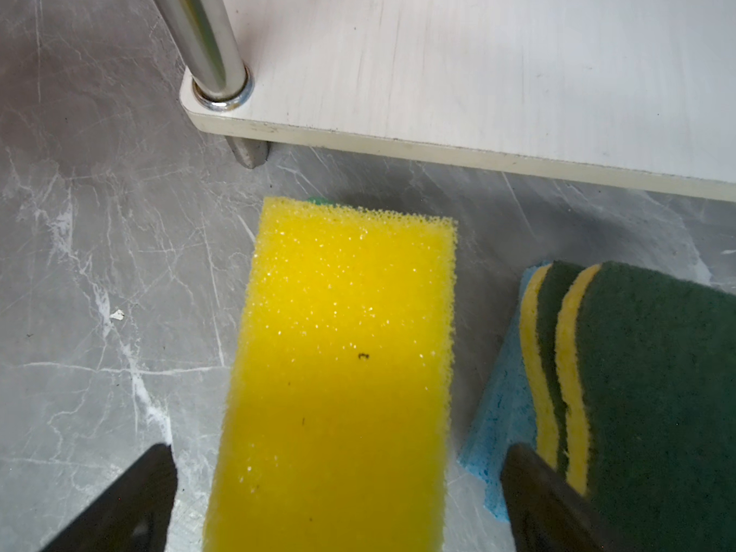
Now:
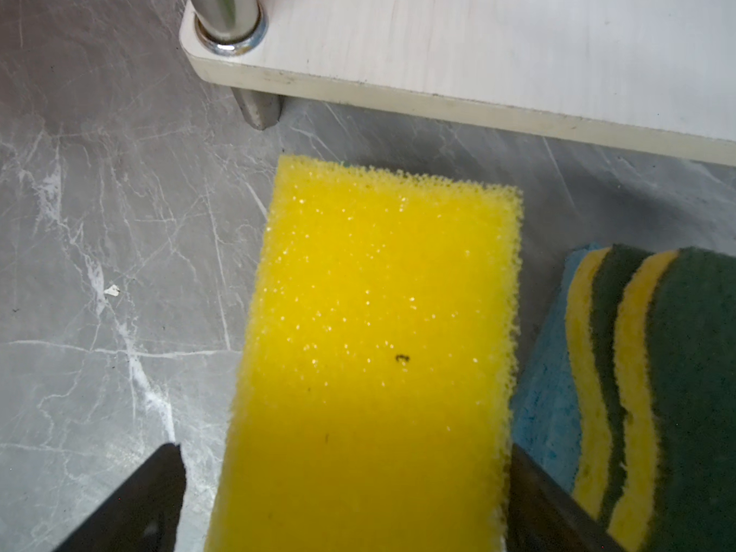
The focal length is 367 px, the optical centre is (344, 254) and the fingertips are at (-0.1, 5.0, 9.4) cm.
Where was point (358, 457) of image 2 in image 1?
[324, 436]
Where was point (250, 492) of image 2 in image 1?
[241, 468]
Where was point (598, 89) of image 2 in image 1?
[533, 130]
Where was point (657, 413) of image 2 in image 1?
[586, 403]
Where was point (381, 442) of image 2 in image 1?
[342, 423]
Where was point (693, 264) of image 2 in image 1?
[611, 275]
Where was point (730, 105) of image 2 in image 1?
[644, 141]
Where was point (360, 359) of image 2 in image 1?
[329, 357]
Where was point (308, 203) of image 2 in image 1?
[287, 234]
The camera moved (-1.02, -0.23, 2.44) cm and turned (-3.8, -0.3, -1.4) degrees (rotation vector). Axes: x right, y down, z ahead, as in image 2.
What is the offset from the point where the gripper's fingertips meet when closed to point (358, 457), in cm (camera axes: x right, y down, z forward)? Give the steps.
Same point in image 1: (324, 436)
Lens distortion: small
With the camera's turn undone = (324, 436) rotated by (3.8, 0.3, 1.4) degrees = (322, 406)
Disparity in y = 406 - 457 = -51 px
Pixels from centre = 406 - 254 = 152 px
Depth = (focal length × move down - pixels from centre × move ahead) / disparity = (367 × (-0.23) - 152 × 2.44) / (-51) = (-84.41 - 370.88) / (-51) = -455.29 / (-51) = 8.9 cm
Right of the camera ≈ 0.3 cm
Down from the camera ≈ 4.6 cm
From the fingertips = (right, down, depth) - fingertips = (0.3, 4.6, 8.9) - (-0.1, 5.0, 9.4) = (0.4, -0.4, -0.5) cm
Between the fingers? yes
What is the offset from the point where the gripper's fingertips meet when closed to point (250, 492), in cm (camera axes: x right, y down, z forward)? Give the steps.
Same point in image 1: (241, 468)
Lens distortion: small
With the camera's turn undone = (241, 468) rotated by (3.8, 0.3, 1.4) degrees = (242, 434)
Disparity in y = 434 - 492 = -58 px
Pixels from centre = 434 - 254 = 180 px
Depth = (focal length × move down - pixels from centre × move ahead) / disparity = (367 × (-0.23) - 180 × 2.44) / (-58) = (-84.41 - 439.2) / (-58) = -523.61 / (-58) = 9.0 cm
Right of the camera ≈ -2.3 cm
Down from the camera ≈ 5.5 cm
From the fingertips = (right, down, depth) - fingertips = (-2.3, 5.5, 9.0) - (-0.1, 5.0, 9.4) = (-2.2, 0.5, -0.4) cm
Between the fingers? maybe
